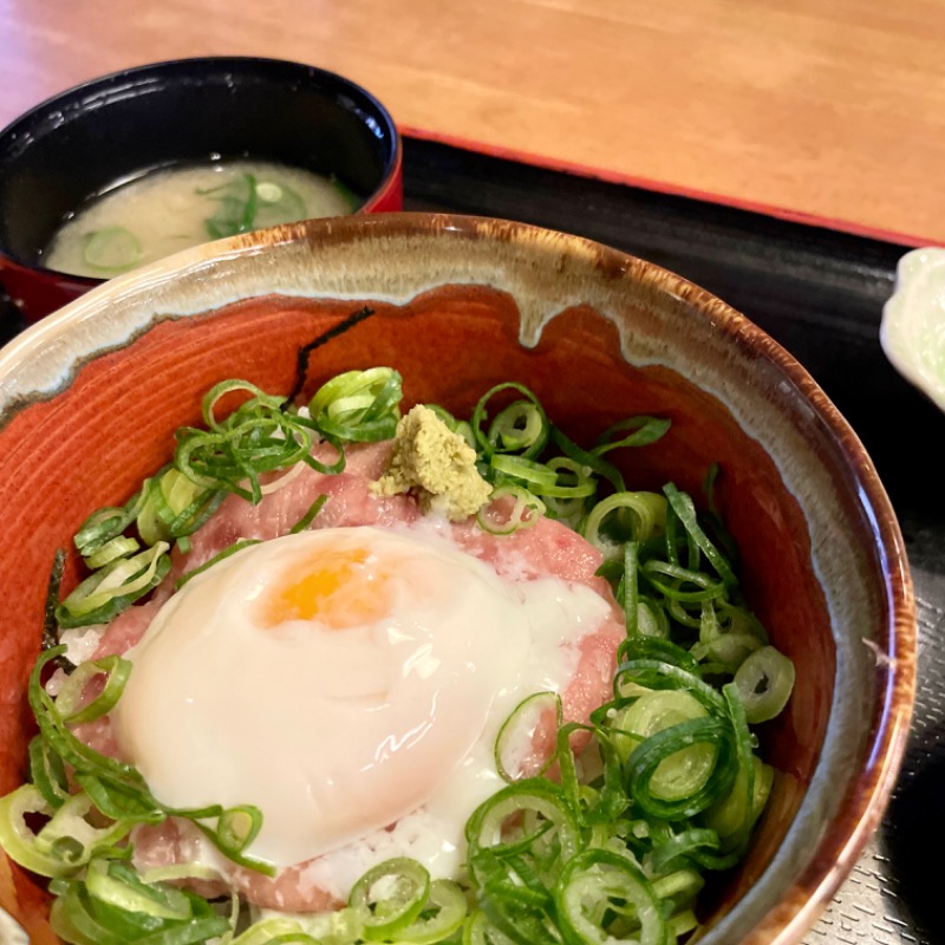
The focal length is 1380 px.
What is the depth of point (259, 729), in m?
0.197
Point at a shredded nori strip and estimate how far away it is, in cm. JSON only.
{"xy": [51, 611], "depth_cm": 21.6}
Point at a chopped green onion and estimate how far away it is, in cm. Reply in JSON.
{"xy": [115, 587], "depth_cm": 21.9}
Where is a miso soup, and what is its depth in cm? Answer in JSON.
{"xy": [187, 213], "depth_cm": 30.6}
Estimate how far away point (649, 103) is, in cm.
35.0
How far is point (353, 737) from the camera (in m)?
0.199
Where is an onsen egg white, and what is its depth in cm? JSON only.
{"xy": [344, 689], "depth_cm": 20.0}
